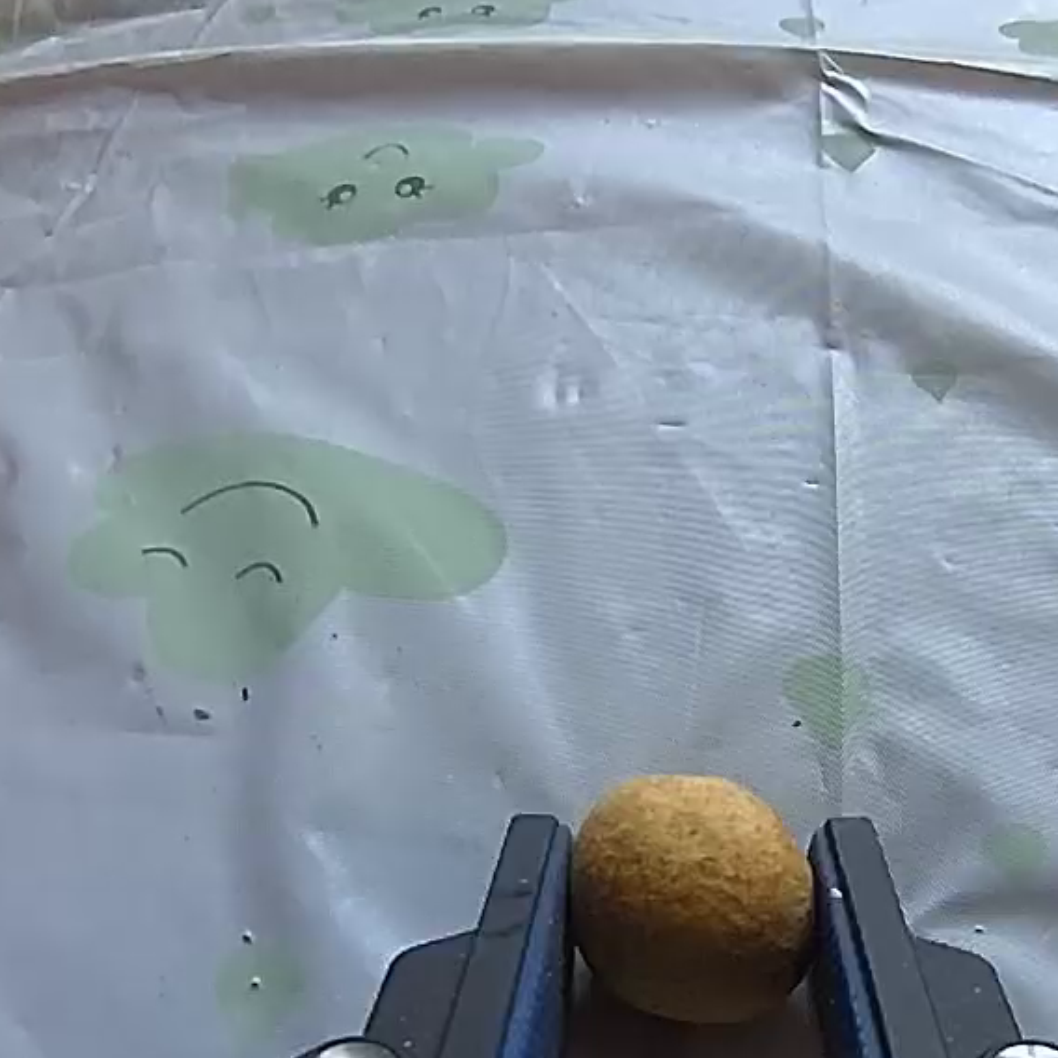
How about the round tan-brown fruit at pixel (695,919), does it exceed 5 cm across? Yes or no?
no
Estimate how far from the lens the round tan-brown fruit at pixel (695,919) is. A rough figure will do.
about 0.10 m
